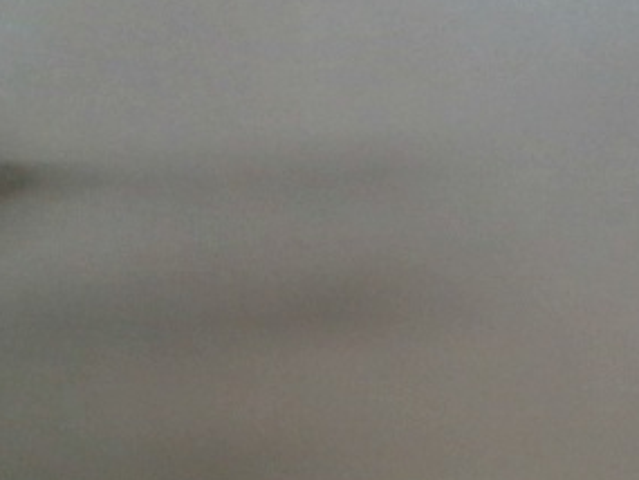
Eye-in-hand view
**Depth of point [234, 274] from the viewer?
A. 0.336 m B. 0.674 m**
B

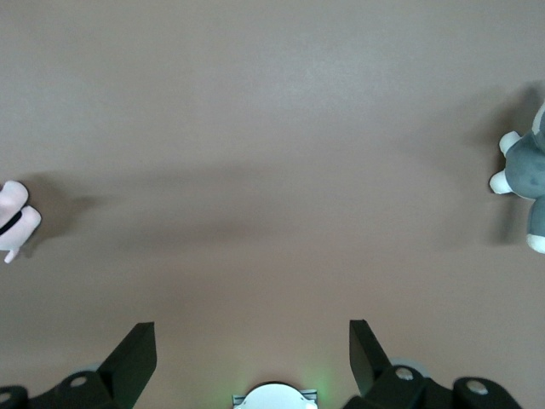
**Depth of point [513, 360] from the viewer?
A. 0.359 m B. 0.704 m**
B

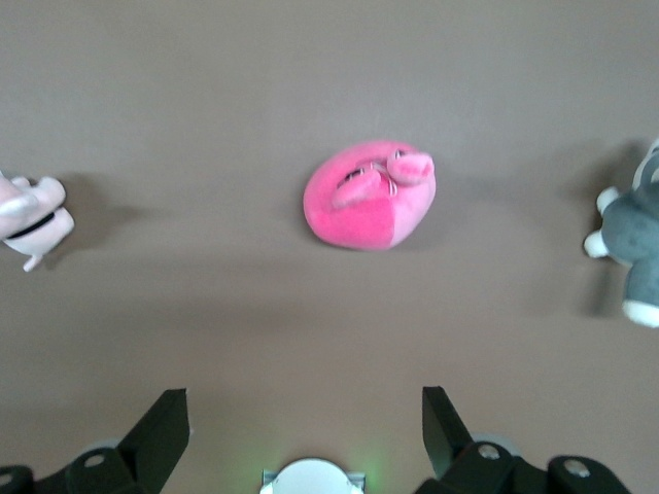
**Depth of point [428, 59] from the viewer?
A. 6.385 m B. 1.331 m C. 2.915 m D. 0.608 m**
D

